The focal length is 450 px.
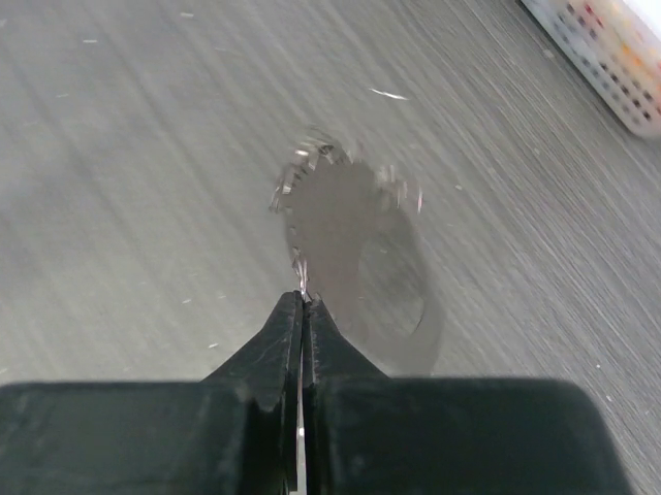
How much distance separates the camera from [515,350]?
0.306 metres

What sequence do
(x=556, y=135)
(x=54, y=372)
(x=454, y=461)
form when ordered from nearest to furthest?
1. (x=454, y=461)
2. (x=54, y=372)
3. (x=556, y=135)

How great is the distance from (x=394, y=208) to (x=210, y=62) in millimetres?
170

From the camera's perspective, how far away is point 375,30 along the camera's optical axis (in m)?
0.332

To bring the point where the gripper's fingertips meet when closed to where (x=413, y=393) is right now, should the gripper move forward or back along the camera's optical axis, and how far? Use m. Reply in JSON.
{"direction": "back", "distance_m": 0.115}

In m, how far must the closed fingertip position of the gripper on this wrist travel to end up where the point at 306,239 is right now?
0.161

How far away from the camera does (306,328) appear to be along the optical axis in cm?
11.2

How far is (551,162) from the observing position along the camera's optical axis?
32.6cm

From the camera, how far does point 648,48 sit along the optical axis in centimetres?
25.6

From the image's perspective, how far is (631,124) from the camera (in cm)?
31.9

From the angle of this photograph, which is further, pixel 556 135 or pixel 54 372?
pixel 556 135

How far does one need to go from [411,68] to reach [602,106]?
0.143 m

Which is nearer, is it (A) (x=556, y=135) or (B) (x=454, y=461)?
(B) (x=454, y=461)

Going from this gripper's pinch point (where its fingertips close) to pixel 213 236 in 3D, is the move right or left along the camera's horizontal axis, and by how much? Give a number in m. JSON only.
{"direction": "left", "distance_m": 0.072}

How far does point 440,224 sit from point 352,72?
0.417ft

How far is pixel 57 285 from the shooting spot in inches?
11.59

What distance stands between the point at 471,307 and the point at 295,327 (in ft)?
0.734

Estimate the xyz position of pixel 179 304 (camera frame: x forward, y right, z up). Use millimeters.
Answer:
(297, -102, -39)

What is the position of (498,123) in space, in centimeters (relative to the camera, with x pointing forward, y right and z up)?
(32.7, 12.1, 9.0)

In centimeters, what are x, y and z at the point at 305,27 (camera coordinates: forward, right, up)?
(33.0, -1.9, 16.3)

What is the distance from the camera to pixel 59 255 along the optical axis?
0.297 meters

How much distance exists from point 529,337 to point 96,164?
0.323m

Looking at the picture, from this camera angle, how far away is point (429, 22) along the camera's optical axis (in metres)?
0.335

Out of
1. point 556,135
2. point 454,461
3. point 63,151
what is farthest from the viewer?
point 556,135

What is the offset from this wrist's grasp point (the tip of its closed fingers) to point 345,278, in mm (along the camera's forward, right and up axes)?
(157, 19, -2)

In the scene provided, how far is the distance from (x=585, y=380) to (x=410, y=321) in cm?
12.5
